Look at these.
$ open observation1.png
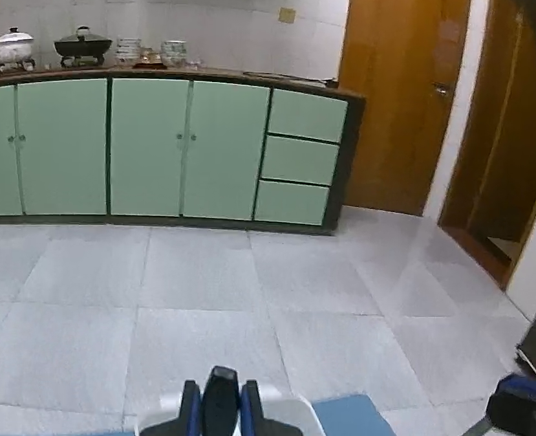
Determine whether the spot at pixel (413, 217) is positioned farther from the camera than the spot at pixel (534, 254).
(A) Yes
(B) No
(A) Yes

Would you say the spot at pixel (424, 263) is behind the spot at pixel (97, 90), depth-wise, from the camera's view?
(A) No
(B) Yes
(B) Yes

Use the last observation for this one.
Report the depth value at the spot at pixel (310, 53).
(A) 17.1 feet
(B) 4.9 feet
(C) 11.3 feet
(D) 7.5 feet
(D) 7.5 feet

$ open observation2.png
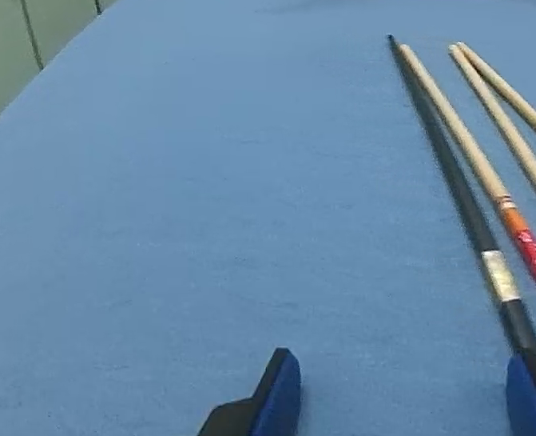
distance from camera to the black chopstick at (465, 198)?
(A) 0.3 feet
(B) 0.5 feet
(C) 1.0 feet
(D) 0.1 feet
(B) 0.5 feet

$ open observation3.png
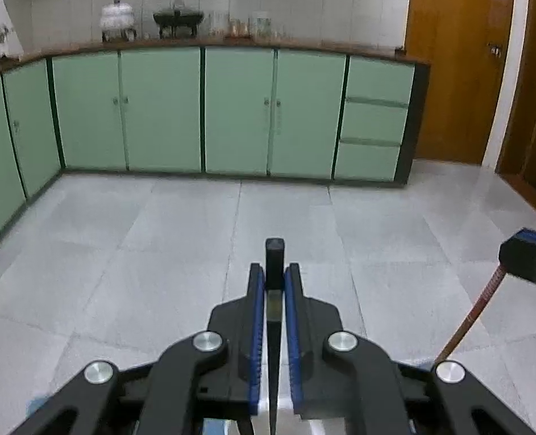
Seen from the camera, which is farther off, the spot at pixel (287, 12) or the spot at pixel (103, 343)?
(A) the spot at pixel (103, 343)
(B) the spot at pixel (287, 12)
(B) the spot at pixel (287, 12)

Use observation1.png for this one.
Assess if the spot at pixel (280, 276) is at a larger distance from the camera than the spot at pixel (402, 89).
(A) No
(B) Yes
(A) No

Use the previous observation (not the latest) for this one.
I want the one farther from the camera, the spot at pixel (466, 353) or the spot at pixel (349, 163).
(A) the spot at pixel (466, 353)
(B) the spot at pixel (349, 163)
(B) the spot at pixel (349, 163)

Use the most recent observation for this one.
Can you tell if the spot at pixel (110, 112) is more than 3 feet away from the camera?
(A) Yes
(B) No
(A) Yes

